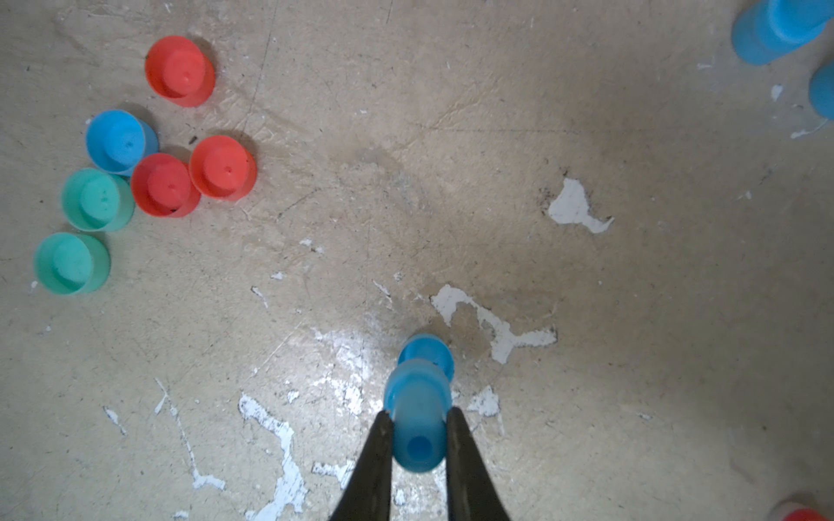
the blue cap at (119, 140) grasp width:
0.027 m
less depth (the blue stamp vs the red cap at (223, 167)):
the blue stamp
